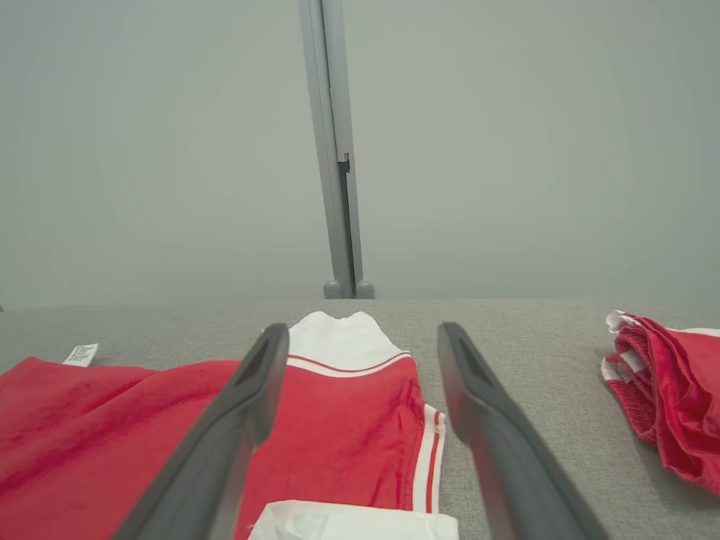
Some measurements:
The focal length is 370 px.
Q1. what depth is the crumpled garment at 709,397 at
In mm, please.
A1. 212 millimetres

Q2. what depth is pixel 210,286 at
In mm, please.
A2. 875 millimetres

Q3. what depth is the shirt at 328,421 at
In mm, please.
A3. 271 millimetres

Q4. what depth is pixel 85,32 at
In mm, please.
A4. 684 millimetres

Q5. what depth is pixel 0,295 at
In mm, please.
A5. 973 millimetres

Q6. what depth is pixel 419,440 at
In mm, please.
A6. 254 millimetres

Q7. Given pixel 151,418 and pixel 28,136, return the one closer to the camera.
A7. pixel 151,418

Q8. Give me the depth of pixel 559,340. In mm, please.
A8. 371 millimetres

